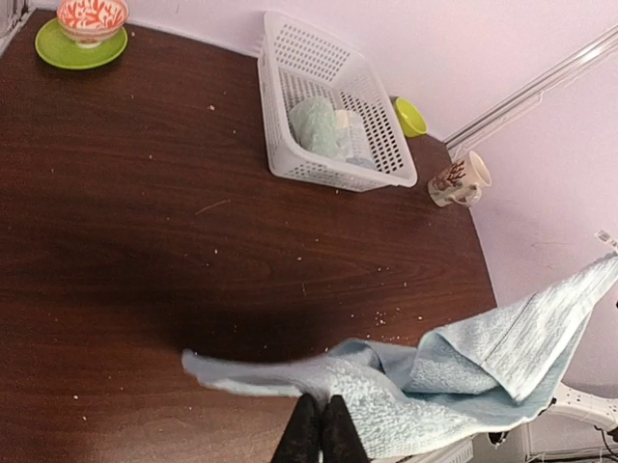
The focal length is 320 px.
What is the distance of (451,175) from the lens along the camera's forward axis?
0.695m

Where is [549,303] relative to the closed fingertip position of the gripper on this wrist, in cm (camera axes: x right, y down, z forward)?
(22.7, 0.8, 16.6)

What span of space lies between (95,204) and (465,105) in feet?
3.069

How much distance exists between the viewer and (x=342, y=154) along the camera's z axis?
0.480m

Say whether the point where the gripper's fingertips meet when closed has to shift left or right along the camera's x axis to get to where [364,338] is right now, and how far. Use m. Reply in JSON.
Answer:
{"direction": "right", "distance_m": 0.070}

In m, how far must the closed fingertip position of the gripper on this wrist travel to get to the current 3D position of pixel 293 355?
0.314

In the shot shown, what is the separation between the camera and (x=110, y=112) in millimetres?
356

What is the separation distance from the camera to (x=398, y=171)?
1.779ft

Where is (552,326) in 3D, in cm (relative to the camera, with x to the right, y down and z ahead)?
(23.1, 8.4, 25.4)

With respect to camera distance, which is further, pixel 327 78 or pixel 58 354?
pixel 327 78

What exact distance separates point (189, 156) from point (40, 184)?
0.665ft

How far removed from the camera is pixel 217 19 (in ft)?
1.626

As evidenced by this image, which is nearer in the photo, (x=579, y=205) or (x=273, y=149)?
(x=273, y=149)

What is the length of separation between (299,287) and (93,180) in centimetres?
30.1

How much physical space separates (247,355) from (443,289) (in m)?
0.448

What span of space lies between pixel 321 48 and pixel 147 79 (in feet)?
1.155

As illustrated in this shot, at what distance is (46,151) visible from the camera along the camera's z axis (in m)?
0.288

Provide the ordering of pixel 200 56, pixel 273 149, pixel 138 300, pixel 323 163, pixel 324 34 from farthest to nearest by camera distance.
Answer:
pixel 324 34, pixel 200 56, pixel 273 149, pixel 323 163, pixel 138 300

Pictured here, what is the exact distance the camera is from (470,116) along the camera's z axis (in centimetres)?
87.7

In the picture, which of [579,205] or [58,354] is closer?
[58,354]

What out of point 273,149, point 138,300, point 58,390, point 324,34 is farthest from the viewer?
point 324,34

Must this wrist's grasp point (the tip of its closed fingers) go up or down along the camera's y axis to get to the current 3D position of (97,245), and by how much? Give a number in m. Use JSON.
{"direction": "up", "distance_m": 0.048}

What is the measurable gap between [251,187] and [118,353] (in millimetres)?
282

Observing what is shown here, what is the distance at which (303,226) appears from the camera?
1.581ft

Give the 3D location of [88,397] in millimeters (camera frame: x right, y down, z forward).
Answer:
(-223, 153, 238)

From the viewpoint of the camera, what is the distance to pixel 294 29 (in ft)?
1.751

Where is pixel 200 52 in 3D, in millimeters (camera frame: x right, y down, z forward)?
(-209, -338, 491)
